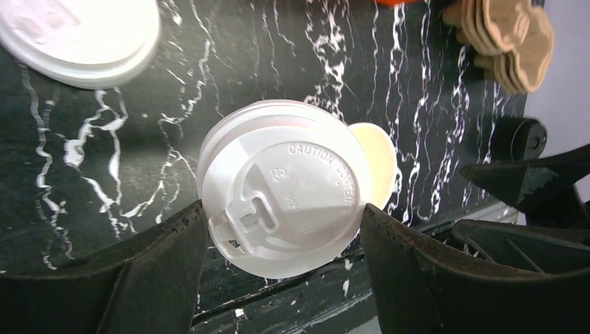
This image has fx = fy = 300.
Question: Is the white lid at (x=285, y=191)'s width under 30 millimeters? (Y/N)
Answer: N

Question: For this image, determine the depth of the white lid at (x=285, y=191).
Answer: 13.6 centimeters

